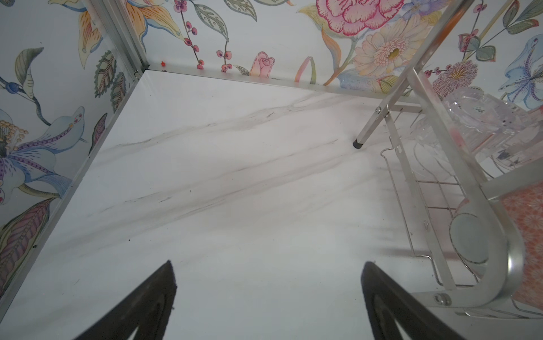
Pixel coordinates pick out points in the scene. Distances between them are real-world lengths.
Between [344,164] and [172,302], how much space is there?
0.309 meters

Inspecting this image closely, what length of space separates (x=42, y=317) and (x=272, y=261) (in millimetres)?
249

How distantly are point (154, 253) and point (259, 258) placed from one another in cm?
13.2

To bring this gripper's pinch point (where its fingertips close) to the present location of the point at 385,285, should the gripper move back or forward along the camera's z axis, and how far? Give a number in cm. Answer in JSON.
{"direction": "back", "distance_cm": 1.7}

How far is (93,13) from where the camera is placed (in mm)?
331

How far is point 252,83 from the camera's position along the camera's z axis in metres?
0.416

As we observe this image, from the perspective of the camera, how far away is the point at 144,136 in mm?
320

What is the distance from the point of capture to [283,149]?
338 mm

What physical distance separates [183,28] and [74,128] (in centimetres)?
25.9

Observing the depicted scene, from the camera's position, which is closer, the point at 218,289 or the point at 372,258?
the point at 218,289

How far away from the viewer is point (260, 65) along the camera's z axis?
438 millimetres

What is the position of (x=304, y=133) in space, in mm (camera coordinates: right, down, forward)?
(68, -55, 361)

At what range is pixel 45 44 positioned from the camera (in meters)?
0.265

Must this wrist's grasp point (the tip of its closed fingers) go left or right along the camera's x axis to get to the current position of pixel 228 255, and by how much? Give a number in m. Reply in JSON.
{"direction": "left", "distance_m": 0.051}

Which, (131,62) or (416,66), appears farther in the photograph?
(131,62)

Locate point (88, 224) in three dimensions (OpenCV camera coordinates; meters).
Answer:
(-0.234, 0.073, 0.247)

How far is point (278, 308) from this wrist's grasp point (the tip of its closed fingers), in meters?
0.170

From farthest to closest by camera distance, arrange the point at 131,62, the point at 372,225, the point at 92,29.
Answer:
the point at 131,62 → the point at 92,29 → the point at 372,225

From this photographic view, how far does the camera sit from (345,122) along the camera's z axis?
0.387 meters

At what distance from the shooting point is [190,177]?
0.294 meters

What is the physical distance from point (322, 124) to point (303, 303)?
11.09 inches

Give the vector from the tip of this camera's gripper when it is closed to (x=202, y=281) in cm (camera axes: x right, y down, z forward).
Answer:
(-8.0, 8.1, 13.6)

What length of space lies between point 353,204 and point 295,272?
0.438 feet

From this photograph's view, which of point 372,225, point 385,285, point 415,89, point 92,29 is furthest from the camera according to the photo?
point 92,29

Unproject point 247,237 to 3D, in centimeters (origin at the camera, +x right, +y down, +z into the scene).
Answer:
(-2.9, 9.2, 26.1)

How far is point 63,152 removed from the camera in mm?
303
